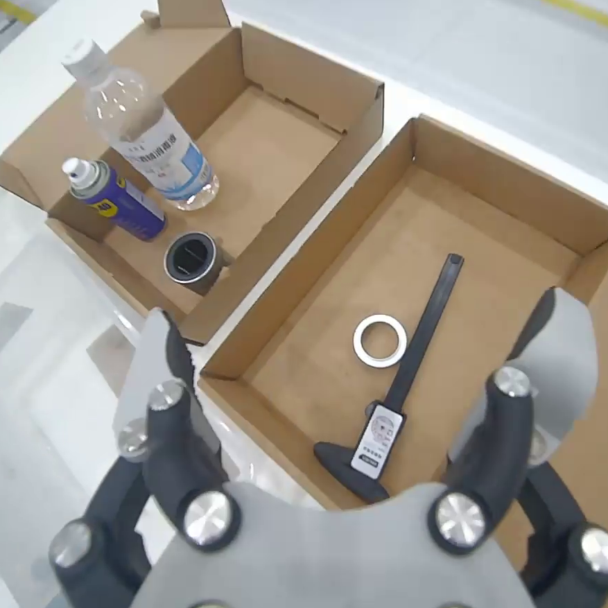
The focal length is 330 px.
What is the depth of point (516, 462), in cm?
6.9
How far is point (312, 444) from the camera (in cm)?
29.9
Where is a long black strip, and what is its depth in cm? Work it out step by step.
Pixel: (410, 363)
Endpoints: (391, 408), (456, 254)
Span in the image = √((456 − 391)² + (408 − 254)²) = 167 px
Real span ≈ 16.1 cm
Distance from the camera = focal length × real span ÷ span in the image = 330 × 16.1 ÷ 167 = 31.8 cm
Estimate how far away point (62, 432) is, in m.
0.33
